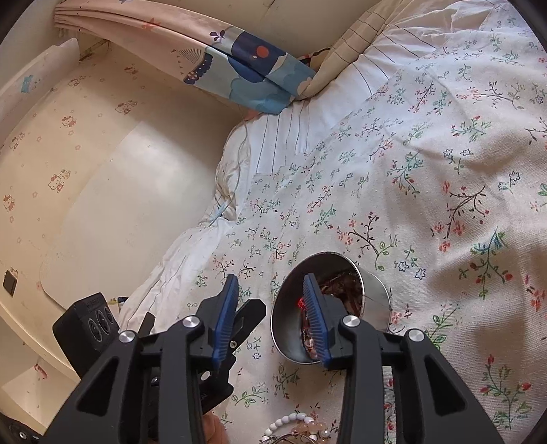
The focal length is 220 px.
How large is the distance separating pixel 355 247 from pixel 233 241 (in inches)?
14.51

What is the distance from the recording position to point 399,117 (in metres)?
0.244

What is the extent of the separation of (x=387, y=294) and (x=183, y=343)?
0.531 feet

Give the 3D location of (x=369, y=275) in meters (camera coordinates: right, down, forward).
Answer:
(0.075, 0.042, 0.156)

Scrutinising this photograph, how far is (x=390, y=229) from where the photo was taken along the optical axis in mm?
186

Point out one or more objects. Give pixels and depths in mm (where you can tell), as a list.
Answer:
- cream wall (92, 202): 682 mm
- tin (373, 295): 141 mm
- white bead bracelet (288, 424)

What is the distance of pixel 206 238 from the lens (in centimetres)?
63.5

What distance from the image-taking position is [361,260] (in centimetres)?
20.0

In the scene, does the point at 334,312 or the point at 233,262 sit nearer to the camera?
the point at 334,312

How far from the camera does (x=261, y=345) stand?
24.3cm

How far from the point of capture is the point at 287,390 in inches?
6.63

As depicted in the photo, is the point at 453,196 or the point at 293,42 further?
the point at 293,42

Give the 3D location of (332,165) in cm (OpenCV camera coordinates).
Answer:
(10.0, -9.5, 35.3)

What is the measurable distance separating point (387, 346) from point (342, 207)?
8.31 inches

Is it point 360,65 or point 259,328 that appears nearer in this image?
point 259,328

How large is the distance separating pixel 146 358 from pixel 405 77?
44.7cm

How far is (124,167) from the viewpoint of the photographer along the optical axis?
790mm

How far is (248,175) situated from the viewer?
0.684m
